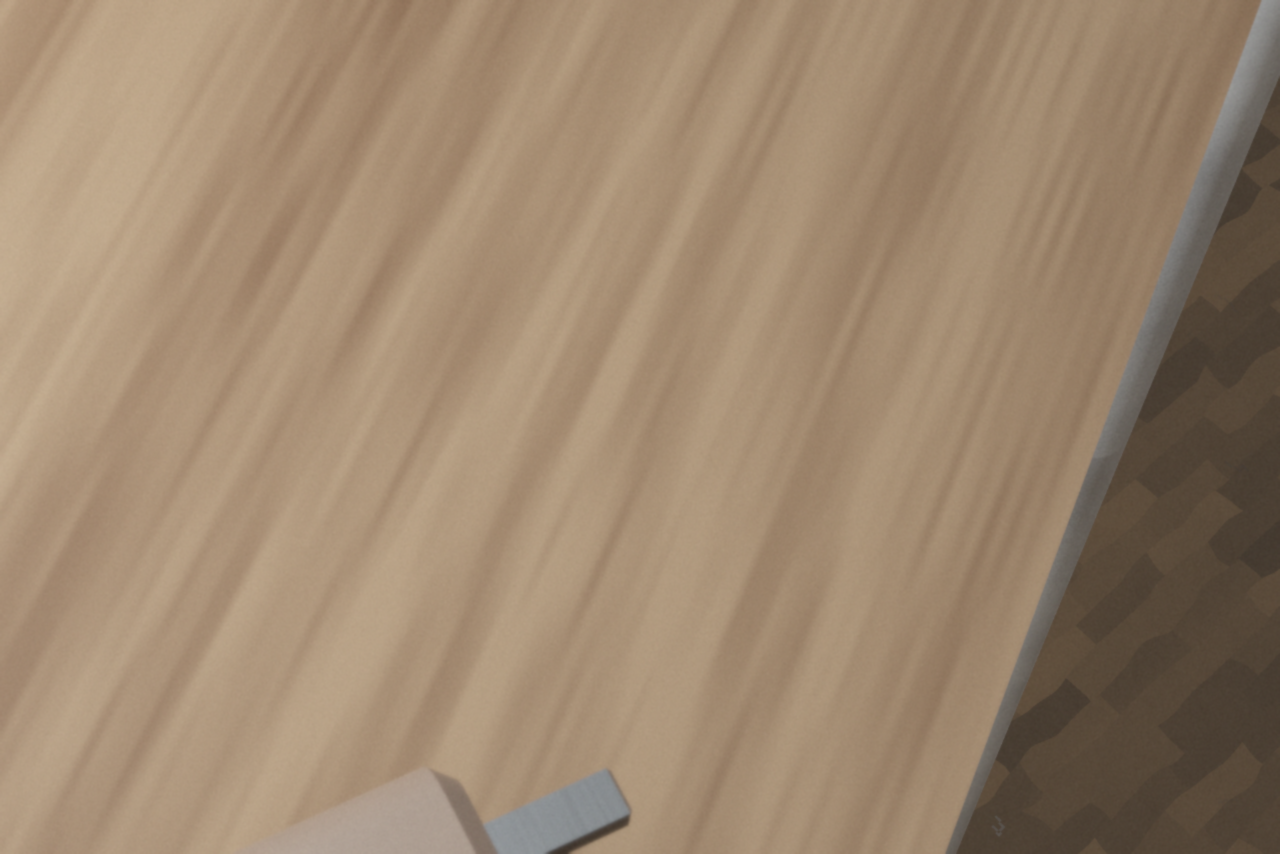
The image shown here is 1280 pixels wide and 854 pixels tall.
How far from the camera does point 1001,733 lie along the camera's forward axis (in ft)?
2.967

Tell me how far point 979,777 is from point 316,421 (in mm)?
542

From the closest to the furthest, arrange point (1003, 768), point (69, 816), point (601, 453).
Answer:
point (69, 816)
point (601, 453)
point (1003, 768)

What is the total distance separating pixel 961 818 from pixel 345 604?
0.577m

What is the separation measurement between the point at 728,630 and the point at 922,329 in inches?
2.00

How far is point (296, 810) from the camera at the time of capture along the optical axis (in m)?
0.392

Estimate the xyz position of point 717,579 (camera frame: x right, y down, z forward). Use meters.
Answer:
(0.010, 0.019, 0.409)

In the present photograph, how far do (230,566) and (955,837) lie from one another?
59.5cm

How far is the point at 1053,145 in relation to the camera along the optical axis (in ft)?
1.452

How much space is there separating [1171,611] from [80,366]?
0.708 meters

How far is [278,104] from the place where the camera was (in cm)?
43.8

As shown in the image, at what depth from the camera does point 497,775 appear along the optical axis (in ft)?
1.297

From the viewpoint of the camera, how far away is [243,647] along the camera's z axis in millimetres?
401

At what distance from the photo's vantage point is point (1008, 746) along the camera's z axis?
3.451 feet

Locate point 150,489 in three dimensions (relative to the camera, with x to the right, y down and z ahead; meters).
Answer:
(-0.061, 0.008, 0.410)

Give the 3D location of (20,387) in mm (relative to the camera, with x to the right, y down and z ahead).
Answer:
(-79, -5, 416)

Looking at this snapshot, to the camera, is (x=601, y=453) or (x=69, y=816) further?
(x=601, y=453)

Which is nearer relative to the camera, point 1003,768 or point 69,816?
point 69,816

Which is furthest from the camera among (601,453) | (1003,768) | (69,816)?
(1003,768)

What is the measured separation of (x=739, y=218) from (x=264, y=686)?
9.1 cm

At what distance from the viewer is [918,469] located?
41.8 cm

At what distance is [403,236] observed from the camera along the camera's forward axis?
430 mm
